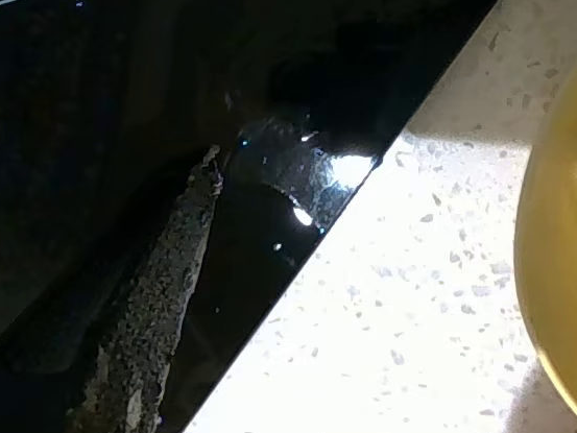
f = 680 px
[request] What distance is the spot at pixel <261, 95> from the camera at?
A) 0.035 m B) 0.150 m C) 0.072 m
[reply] B) 0.150 m
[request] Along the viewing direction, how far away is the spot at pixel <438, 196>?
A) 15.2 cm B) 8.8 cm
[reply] A) 15.2 cm
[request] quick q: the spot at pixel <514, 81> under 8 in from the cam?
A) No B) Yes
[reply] B) Yes
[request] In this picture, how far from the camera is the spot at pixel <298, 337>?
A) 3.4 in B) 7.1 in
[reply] B) 7.1 in
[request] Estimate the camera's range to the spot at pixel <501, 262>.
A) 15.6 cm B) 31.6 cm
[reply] A) 15.6 cm
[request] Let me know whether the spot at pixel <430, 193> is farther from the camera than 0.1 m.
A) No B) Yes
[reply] B) Yes
